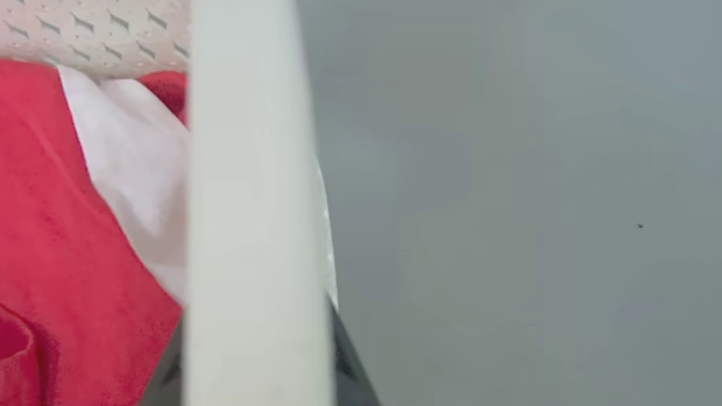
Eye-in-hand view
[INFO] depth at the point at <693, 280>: 17.6 centimeters.
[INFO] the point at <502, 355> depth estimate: 18.2 centimeters.
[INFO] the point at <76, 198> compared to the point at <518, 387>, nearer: The point at <76, 198>.
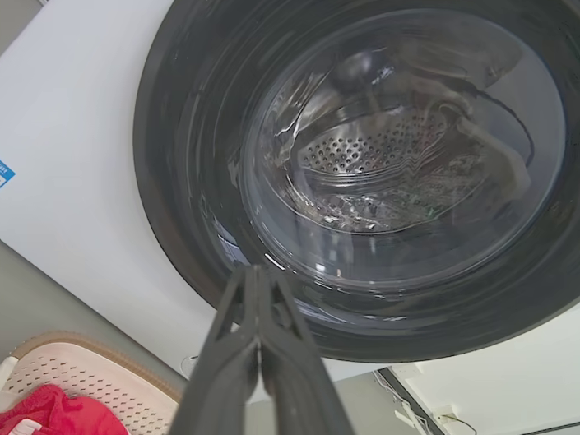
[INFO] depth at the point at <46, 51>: 32.2 centimeters.
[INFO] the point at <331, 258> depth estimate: 46.6 centimeters.
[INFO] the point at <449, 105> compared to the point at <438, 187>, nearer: The point at <449, 105>.
